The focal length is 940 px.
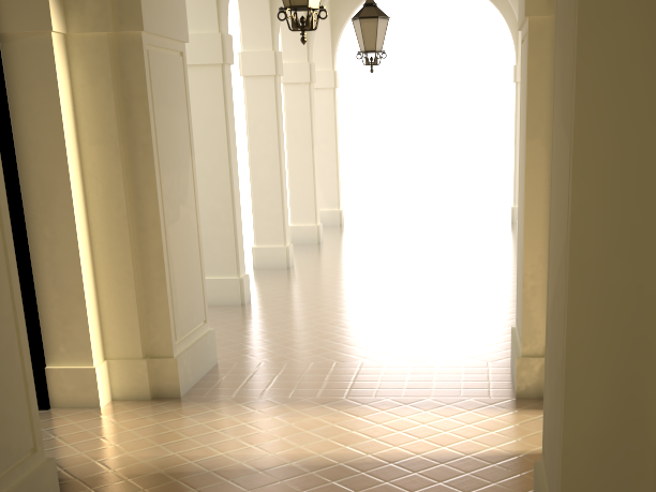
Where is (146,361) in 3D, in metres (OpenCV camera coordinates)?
(-1.88, 1.19, 9.80)

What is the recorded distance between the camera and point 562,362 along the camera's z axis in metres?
4.96

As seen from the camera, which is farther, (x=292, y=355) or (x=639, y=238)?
(x=292, y=355)

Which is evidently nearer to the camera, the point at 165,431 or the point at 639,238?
the point at 639,238

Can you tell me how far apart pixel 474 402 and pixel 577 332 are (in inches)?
183

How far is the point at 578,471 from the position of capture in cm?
486

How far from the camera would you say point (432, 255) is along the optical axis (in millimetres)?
19941

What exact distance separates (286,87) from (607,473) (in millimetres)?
18244

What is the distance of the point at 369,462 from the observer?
7.67 metres

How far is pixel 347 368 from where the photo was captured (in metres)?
10.8

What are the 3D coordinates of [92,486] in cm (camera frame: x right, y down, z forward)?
(-189, 191, 742)

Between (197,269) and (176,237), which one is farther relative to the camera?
(197,269)

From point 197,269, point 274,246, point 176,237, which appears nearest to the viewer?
point 176,237

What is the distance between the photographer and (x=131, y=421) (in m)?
9.11

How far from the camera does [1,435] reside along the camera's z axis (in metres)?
6.26

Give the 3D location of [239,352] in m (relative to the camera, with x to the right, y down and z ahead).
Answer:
(-1.12, 1.33, 11.87)

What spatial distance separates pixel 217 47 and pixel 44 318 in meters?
6.28

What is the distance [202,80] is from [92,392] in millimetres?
6483

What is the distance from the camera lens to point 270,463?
775cm

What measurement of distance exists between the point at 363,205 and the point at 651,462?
28.1 metres

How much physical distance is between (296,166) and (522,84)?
12.9m

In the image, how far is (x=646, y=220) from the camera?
465cm

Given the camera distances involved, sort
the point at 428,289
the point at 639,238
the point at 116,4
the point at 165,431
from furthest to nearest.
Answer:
the point at 428,289 → the point at 116,4 → the point at 165,431 → the point at 639,238
